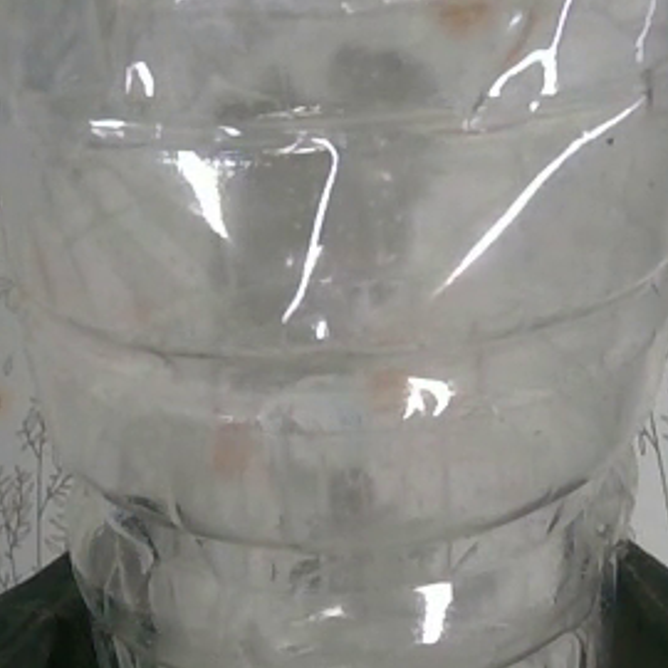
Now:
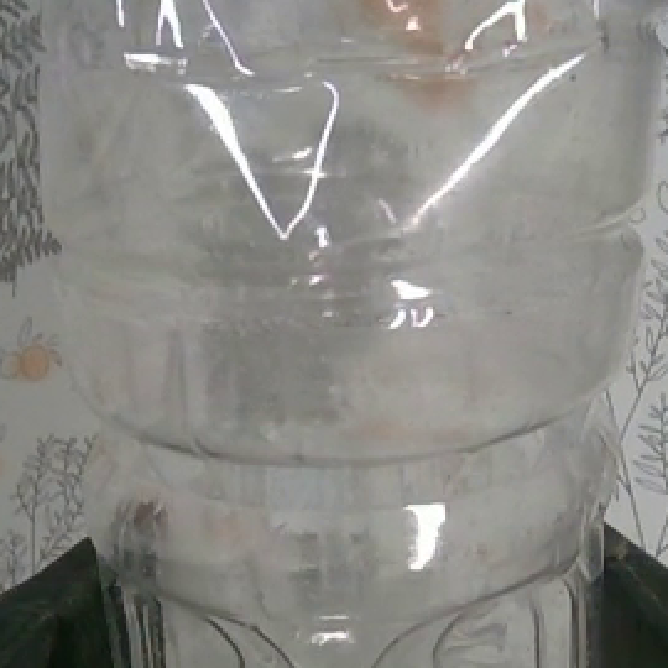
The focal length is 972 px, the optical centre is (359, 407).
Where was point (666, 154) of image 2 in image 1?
out of view
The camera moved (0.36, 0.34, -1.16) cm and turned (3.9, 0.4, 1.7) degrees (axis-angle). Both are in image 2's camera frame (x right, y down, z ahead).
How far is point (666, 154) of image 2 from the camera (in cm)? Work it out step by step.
Match in image 1: out of view, so can't triangulate
Depth by eye ≈ 33.4 cm
